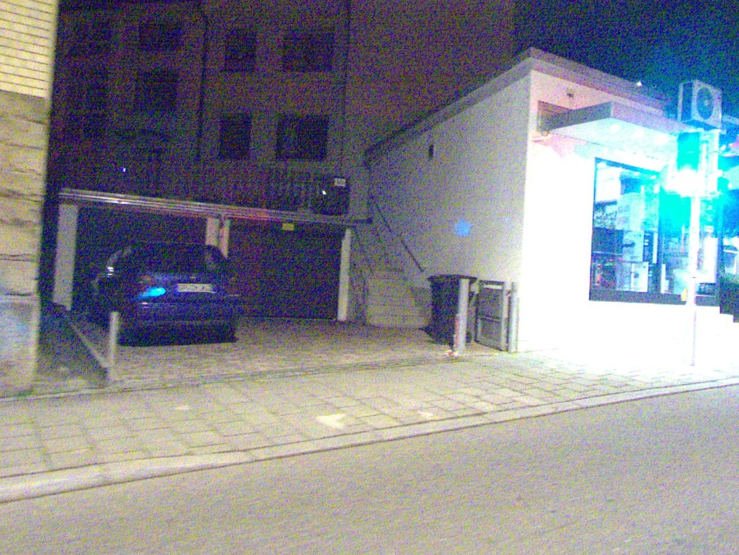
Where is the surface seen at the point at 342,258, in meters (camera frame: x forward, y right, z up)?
(13.70, -0.63, 0.42)

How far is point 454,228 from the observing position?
434 inches

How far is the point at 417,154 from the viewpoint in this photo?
511 inches

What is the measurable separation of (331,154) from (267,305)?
649 cm

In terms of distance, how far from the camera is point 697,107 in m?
10.4

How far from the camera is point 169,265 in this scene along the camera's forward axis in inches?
366

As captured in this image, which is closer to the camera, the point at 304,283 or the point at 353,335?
the point at 353,335

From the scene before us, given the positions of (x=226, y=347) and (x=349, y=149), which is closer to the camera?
(x=226, y=347)

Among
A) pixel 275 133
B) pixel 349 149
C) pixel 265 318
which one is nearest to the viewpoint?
pixel 265 318

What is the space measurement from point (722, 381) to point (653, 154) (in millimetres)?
4449

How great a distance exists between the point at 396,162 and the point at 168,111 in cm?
860

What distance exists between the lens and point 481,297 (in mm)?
9466

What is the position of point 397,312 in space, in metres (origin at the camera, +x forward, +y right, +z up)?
(12.22, 0.57, -0.68)

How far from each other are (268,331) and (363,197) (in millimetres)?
8456

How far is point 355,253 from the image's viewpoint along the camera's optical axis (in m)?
14.6

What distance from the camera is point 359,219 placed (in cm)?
1603

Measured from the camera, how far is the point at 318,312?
13767mm

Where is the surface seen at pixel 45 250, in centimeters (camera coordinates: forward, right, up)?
(1271, -713, 57)

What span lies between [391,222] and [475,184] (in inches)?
170

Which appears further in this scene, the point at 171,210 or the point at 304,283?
the point at 304,283

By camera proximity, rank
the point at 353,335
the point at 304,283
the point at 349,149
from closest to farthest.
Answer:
the point at 353,335 → the point at 304,283 → the point at 349,149

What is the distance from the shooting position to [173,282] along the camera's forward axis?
7.79 metres

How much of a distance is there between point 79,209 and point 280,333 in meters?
5.23
